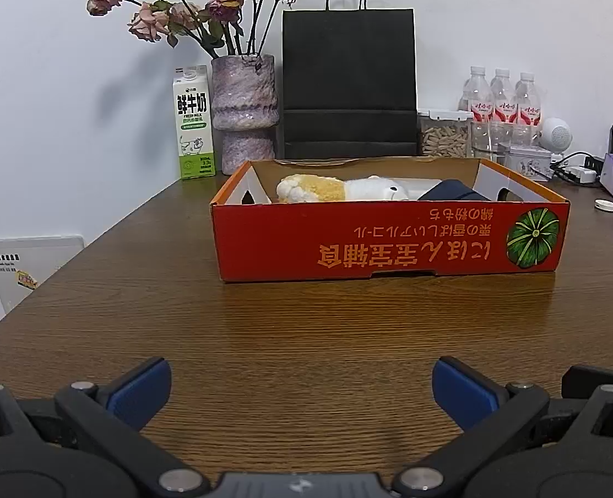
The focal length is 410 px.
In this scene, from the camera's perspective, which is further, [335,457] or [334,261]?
[334,261]

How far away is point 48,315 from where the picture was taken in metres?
0.31

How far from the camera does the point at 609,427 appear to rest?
0.07m

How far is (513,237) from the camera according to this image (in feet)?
1.12

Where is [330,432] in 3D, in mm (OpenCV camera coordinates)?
(13, 96, 201)

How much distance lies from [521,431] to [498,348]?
0.21m

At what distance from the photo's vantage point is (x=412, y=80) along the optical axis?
2.352 feet

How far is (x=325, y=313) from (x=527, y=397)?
0.23 m

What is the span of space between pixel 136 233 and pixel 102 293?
0.17 meters

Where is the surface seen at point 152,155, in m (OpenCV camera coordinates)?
(-0.365, -0.224, 0.916)

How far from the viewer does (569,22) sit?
28.57 inches

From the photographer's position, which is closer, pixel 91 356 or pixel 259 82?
pixel 91 356

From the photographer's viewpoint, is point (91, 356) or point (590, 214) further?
point (590, 214)

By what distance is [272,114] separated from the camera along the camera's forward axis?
0.78 metres

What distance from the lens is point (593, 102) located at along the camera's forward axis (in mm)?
792

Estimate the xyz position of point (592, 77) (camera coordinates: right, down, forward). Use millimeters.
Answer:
(707, -427, 770)

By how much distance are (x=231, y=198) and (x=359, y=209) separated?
12.9 centimetres

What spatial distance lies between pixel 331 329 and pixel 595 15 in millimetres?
1034

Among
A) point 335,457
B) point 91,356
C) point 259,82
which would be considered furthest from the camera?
point 259,82

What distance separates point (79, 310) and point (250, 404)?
200 millimetres

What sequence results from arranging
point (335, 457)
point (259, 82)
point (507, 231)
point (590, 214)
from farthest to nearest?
point (259, 82)
point (590, 214)
point (507, 231)
point (335, 457)

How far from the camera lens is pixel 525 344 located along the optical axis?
0.845 ft

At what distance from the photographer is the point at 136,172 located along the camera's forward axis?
36.73 inches
